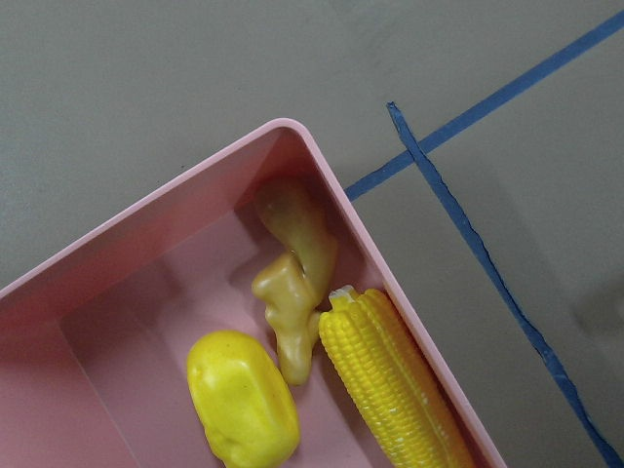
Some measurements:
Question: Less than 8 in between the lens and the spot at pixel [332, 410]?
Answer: no

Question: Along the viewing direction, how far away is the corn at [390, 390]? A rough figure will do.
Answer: 10 in

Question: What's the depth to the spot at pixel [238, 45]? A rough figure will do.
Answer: 13 in

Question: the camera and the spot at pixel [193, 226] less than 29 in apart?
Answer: yes

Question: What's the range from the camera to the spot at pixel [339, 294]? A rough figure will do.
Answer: 11 in

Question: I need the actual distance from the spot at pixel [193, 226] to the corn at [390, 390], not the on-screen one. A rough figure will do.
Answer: 6 in

